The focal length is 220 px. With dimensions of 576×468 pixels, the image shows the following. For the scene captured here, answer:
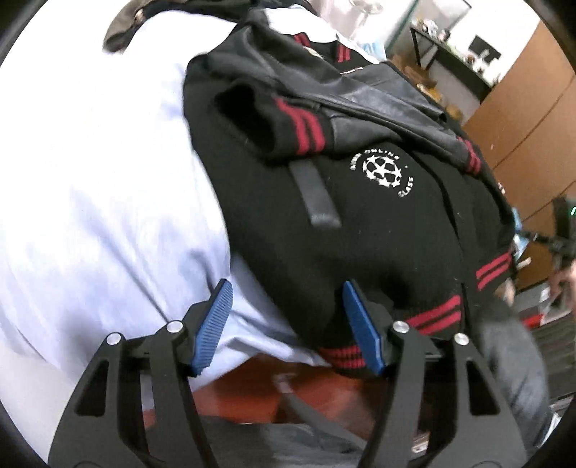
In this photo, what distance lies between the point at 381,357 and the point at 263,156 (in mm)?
128

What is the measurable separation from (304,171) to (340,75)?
0.313 meters

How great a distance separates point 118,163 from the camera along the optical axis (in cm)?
8.3

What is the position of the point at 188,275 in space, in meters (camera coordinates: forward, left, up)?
(0.102, 0.049, -0.022)

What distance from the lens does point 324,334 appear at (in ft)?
0.392

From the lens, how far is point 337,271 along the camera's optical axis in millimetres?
124

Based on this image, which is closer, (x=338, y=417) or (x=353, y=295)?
(x=353, y=295)

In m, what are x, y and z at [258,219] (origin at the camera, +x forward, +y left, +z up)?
(0.121, 0.015, 0.007)

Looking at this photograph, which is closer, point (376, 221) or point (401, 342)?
point (401, 342)

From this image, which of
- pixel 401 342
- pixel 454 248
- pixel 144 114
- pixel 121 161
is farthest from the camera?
pixel 454 248

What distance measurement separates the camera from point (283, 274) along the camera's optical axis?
0.116 m

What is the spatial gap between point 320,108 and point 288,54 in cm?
20.4

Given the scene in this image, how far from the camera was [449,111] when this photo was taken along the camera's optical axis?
4.575 ft

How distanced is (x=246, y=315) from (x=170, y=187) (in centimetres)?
8.2

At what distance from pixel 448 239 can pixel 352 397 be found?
2.482 feet

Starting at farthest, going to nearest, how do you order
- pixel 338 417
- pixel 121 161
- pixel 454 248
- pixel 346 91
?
pixel 338 417, pixel 346 91, pixel 454 248, pixel 121 161

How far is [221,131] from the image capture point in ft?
0.444

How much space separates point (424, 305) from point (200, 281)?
6.02 inches

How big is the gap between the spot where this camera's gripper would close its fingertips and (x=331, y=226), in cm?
4.7

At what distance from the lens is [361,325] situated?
0.085 m

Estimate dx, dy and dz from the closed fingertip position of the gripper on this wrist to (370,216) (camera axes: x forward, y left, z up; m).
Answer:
(0.011, -0.058, 0.045)

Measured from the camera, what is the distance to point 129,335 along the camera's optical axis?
3.00 inches

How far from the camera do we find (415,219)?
15.9cm

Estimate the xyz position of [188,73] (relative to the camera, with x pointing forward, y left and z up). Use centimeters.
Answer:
(18.1, 10.8, 17.5)

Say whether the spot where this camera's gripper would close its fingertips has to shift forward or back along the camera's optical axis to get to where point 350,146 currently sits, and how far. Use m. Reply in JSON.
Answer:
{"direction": "forward", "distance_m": 0.048}

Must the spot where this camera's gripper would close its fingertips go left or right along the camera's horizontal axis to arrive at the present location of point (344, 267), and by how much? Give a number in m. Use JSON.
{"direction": "right", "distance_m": 0.035}

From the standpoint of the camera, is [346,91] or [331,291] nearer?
[331,291]
